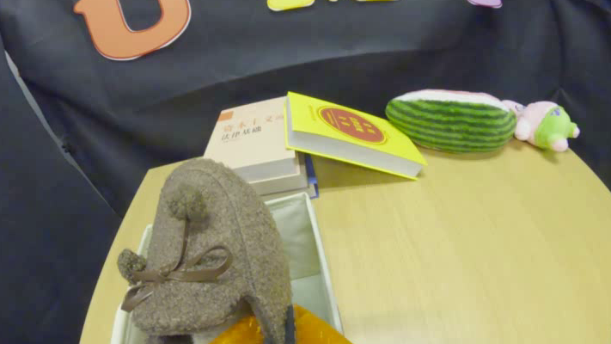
<question>Does the camera see the yellow book seen at (x=351, y=132) at a greater distance than the spot at pixel (x=145, y=105)? Answer yes or no.</question>
<answer>no</answer>
<question>Estimate how far the yellow book seen at (x=351, y=132) lies from the wooden tabletop seen at (x=476, y=288) in the physical scene. (in meters)</question>
<answer>Roughly 0.340 meters in a straight line.</answer>
<question>Let me know the depth of the watermelon plush seen at (x=452, y=119). (in meters)</question>
<answer>Around 0.471 meters.</answer>
<question>Camera distance of the spot at pixel (x=327, y=41)? (in meters)</question>
<answer>About 0.615 meters from the camera.</answer>
